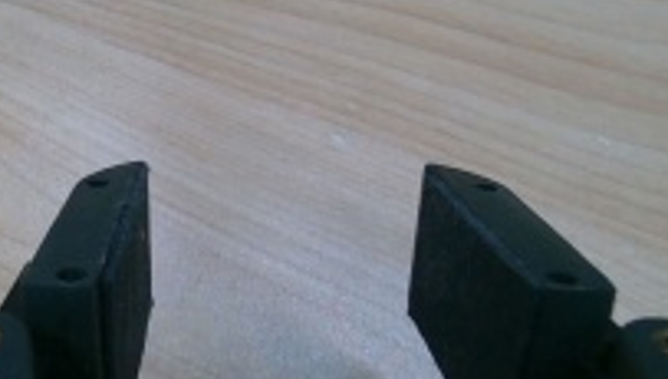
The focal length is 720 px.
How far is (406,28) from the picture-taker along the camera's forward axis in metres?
0.174

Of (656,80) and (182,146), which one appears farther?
(656,80)

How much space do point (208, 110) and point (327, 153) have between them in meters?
0.028

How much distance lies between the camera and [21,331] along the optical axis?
0.065 meters

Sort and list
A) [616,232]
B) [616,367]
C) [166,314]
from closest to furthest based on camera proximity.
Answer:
[616,367] → [166,314] → [616,232]

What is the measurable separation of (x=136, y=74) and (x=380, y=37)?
0.057 meters

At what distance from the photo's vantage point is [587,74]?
17.0cm

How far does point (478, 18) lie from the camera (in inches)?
7.01

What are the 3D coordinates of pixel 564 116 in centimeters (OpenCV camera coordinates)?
(4.8, -1.5, 16.2)

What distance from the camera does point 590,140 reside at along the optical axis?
0.158m

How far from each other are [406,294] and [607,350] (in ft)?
0.193

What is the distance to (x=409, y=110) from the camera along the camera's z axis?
15.9cm

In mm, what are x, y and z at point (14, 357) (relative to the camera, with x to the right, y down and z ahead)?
(-29, 15, 61)

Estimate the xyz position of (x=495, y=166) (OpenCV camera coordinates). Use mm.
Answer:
(32, -5, 152)

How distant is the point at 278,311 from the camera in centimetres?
12.8

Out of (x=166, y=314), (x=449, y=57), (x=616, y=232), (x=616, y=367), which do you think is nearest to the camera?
(x=616, y=367)

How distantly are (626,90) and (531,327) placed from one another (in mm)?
109

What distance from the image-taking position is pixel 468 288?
0.287 ft

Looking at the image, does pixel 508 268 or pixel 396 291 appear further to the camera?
pixel 396 291

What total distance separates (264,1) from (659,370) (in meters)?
0.131

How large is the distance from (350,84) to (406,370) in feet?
0.218

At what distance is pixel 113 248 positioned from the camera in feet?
0.251
